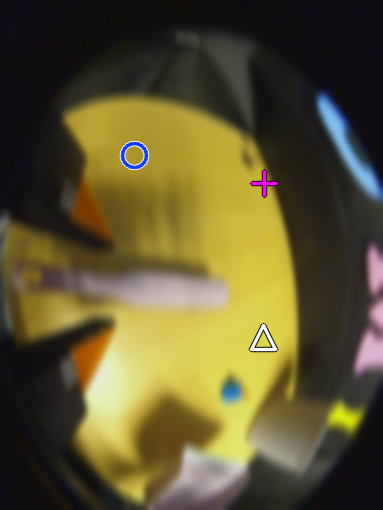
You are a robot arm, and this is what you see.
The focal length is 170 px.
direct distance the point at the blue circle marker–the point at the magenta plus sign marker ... 37 centimeters.
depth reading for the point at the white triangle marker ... 29 centimeters.
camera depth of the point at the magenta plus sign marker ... 40 centimeters.
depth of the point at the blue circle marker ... 21 centimeters.
